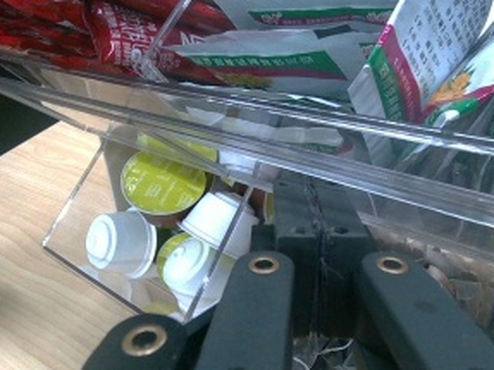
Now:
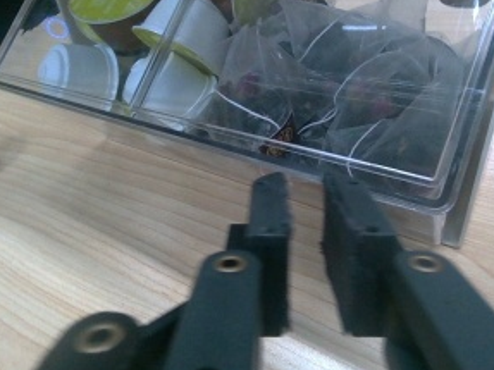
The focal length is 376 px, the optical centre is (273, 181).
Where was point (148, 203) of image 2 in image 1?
hidden
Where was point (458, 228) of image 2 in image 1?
out of view
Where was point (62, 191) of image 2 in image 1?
[92, 334]
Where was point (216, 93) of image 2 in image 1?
hidden
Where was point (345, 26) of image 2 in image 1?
hidden
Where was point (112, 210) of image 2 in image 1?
hidden
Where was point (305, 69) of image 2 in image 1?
hidden
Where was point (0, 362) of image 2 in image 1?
out of view
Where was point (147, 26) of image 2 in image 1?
[193, 225]
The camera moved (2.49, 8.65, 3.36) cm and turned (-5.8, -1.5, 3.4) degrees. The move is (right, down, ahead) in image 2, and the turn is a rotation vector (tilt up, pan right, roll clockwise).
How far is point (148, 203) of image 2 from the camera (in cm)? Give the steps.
In image 1: hidden, so can't triangulate
Depth by eye ≈ 23.5 cm
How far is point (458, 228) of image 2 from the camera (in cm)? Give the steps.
In image 1: out of view, so can't triangulate
Depth by eye ≈ 16.6 cm
